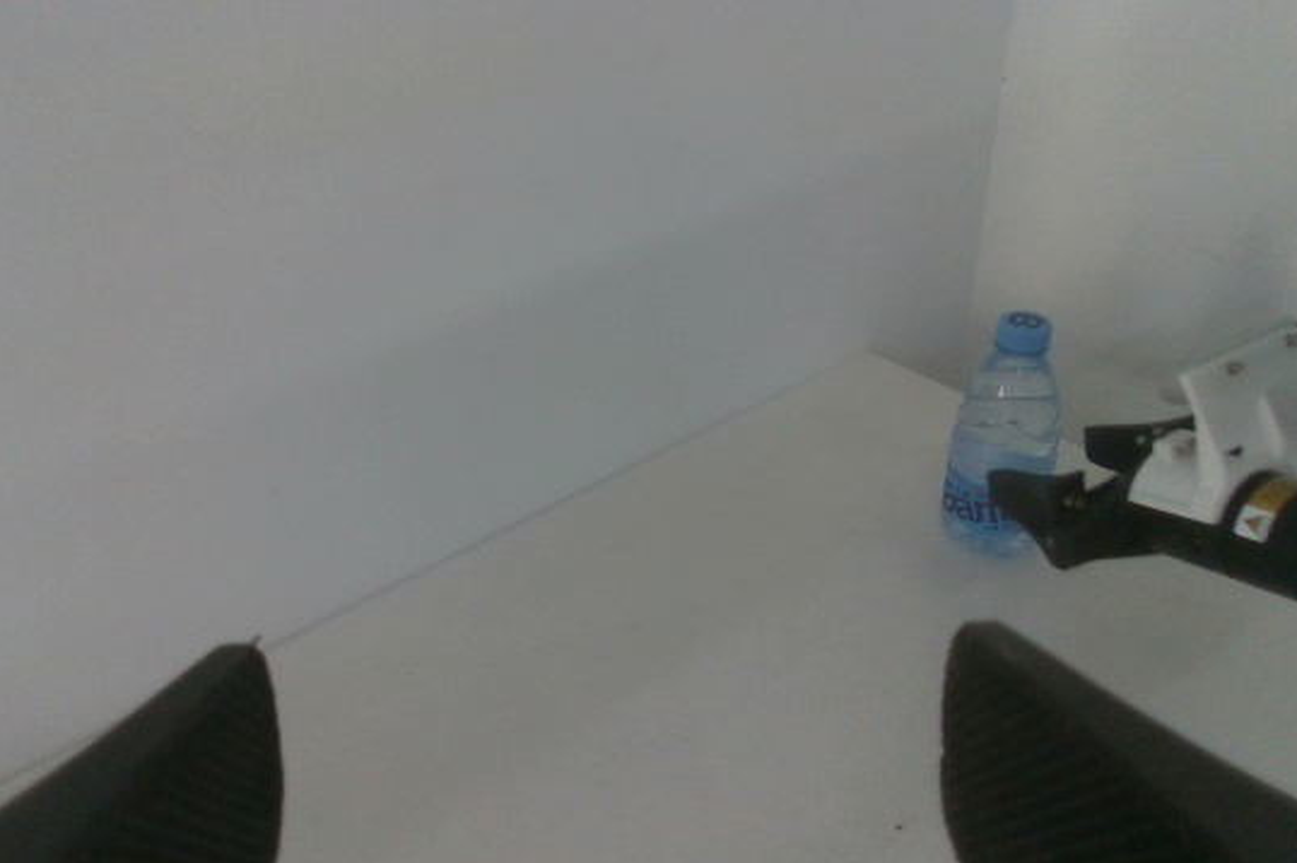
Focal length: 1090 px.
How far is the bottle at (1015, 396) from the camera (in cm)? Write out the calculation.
True size ~ 16.1 cm
Edge pixels: (978, 548), (1036, 314)
Size in the image = sqrt((1036 - 978)**2 + (548 - 314)**2) = 241 px
Depth = focal length * true size / size in the image = 1090 * 16.1 / 241 = 72.8 cm
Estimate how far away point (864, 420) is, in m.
0.895
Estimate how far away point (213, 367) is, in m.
0.588
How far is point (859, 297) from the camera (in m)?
0.935
